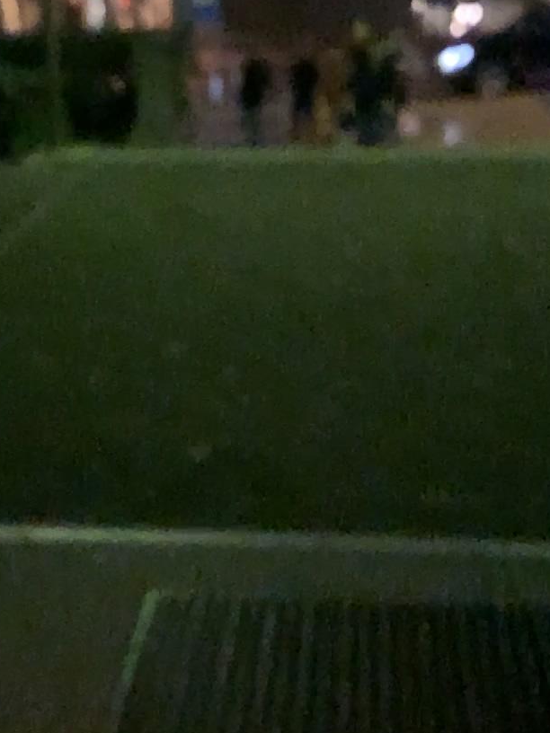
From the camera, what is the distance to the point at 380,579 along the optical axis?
342 centimetres

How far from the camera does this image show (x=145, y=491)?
4876mm

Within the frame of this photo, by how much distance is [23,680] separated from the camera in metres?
2.94

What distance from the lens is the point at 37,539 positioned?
148 inches
